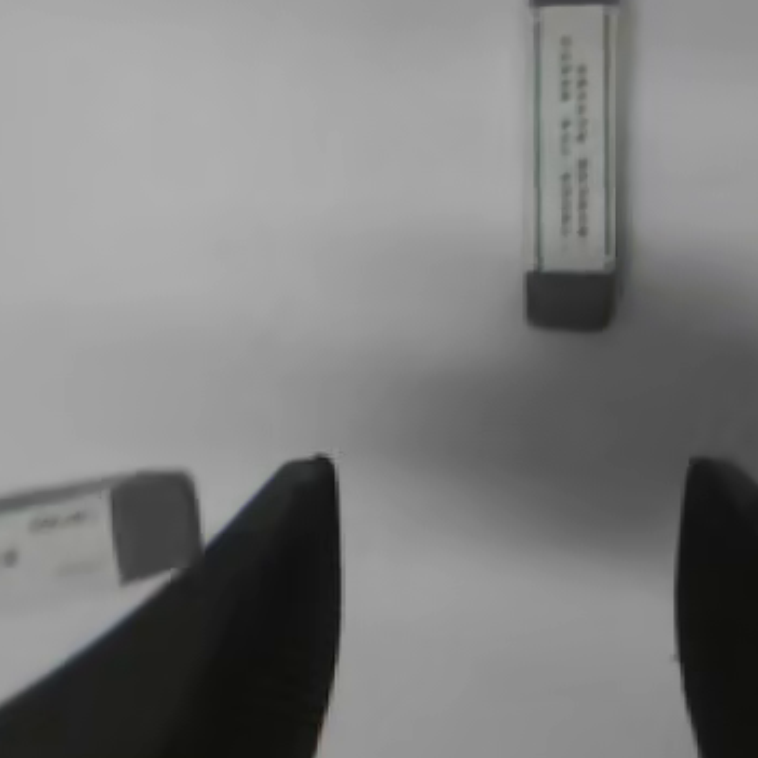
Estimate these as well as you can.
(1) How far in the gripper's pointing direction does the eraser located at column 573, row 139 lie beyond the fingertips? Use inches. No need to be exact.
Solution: 3 inches.
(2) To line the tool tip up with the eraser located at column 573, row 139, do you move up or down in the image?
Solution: Up.
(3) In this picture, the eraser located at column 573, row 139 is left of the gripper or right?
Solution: Right.
